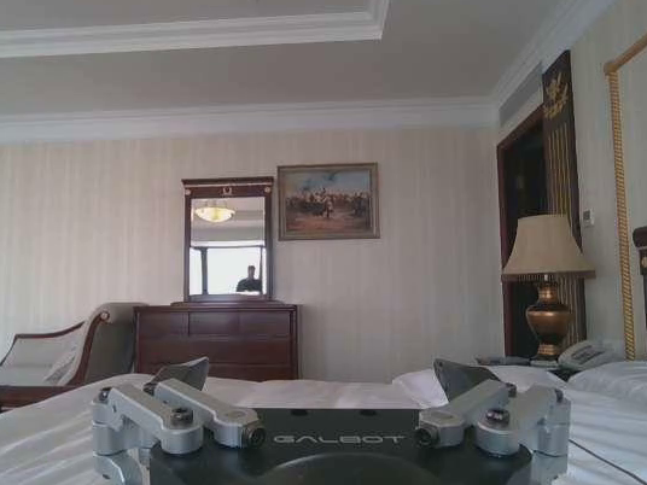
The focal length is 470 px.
Q1. Taking point column 613, row 261 as the closer one, how much farther is point column 33, row 262, in metres?
A1. 1.52

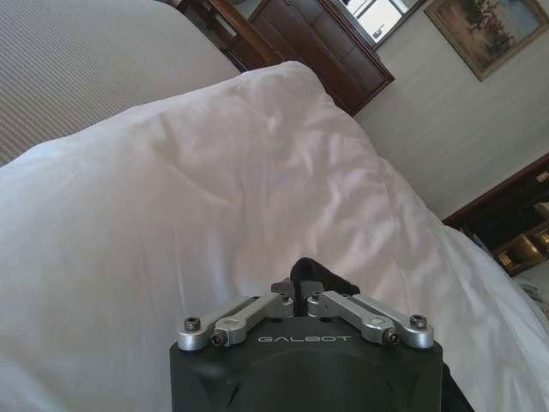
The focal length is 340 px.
Q2. Taking point column 57, row 339 as the closer one, how much farther is point column 281, row 267, in metres?
A2. 0.24

